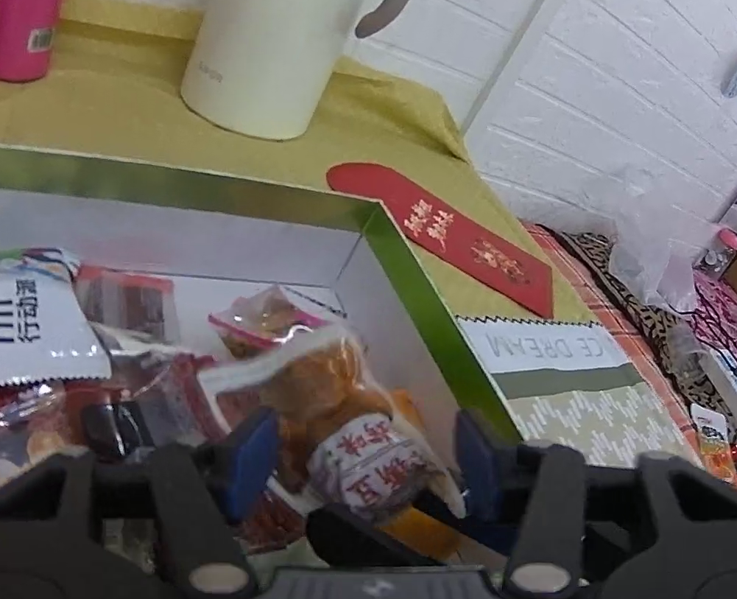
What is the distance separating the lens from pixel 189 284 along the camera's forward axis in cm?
29.0

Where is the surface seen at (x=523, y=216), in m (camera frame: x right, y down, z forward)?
(0.255, -0.137, 0.876)

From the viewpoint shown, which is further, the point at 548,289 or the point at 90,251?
the point at 548,289

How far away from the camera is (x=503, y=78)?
2.150 feet

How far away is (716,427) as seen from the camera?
600 millimetres

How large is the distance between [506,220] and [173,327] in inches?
16.06

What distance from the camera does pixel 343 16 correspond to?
420mm

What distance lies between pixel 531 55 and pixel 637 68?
21.8cm

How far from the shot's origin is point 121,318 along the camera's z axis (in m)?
0.230

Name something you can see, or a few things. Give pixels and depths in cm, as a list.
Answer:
- red envelope [447, 238]: 47.0 cm
- green-rimmed box [417, 267]: 27.7 cm
- cream thermos jug [292, 9]: 39.7 cm

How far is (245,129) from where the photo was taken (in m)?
0.457

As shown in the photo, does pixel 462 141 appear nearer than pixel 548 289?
No

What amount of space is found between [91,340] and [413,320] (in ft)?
0.505

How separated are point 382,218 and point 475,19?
421 mm

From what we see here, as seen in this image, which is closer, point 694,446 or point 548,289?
point 548,289

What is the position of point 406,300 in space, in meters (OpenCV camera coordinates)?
(0.019, 0.001, 0.283)

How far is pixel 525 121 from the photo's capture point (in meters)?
0.723

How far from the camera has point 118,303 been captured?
0.779 ft
